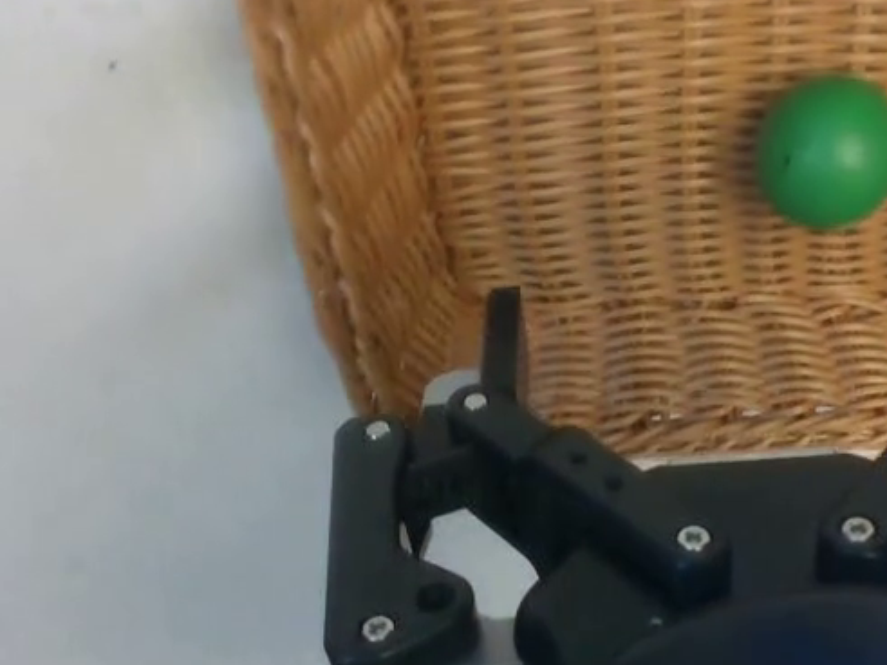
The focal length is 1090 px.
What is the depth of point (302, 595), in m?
0.489
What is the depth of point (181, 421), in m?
0.431
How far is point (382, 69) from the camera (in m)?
0.327
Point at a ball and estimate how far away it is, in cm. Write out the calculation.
Pixel: (833, 140)
Edge pixels: (831, 76), (831, 228)
Span in pixels = 228 - 76 = 152 px
True span: about 4.3 cm
Distance from the camera = focal length * true span / span in pixels = 1090 * 4.3 / 152 = 30.8 cm
